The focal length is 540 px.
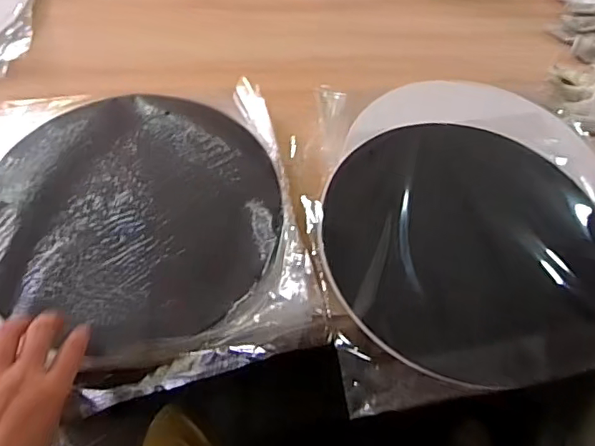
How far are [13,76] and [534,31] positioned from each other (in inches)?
29.35

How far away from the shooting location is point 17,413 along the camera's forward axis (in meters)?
0.369

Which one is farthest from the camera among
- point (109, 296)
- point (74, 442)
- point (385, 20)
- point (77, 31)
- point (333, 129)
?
point (74, 442)

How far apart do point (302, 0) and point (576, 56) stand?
1.349ft

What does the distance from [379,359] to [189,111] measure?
0.336 meters

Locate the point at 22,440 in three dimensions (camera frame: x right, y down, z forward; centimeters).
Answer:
(-18.6, 14.6, 36.6)

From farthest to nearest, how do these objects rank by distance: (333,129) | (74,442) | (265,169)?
(74,442)
(333,129)
(265,169)

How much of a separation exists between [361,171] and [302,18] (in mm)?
347

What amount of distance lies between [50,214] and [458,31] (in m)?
0.650

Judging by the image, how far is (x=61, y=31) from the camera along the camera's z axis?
2.287ft

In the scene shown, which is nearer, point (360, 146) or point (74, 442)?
point (360, 146)

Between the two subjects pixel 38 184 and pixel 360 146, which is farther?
pixel 360 146

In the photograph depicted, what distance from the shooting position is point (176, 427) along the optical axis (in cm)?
73.4

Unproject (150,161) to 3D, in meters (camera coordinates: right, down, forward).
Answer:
(-0.158, -0.067, 0.562)

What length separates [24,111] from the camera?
0.584 m

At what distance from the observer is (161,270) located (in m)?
0.506

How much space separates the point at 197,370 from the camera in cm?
45.1

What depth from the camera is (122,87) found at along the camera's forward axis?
678mm

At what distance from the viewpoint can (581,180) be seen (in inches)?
24.22

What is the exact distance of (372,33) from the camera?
820 millimetres

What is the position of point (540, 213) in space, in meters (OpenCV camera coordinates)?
(0.273, -0.013, 0.618)

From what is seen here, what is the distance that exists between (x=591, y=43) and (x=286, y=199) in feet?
1.798

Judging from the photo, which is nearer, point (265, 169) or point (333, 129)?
point (265, 169)
